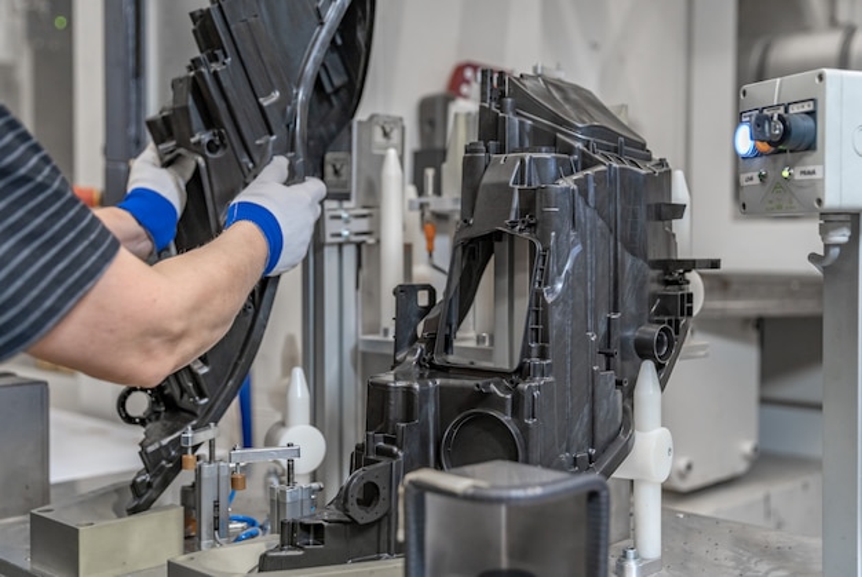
> Could a parallel gripper set to 0.2 metres close around the white work glove at (280,214)? Format: JSON
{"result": true}
> Could a parallel gripper set to 0.01 metres close around the white plastic rod at (647,486)? Format: JSON
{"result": false}
> Could a parallel gripper set to 0.04 metres close around the metal support column at (333,354)? Format: JSON
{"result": false}
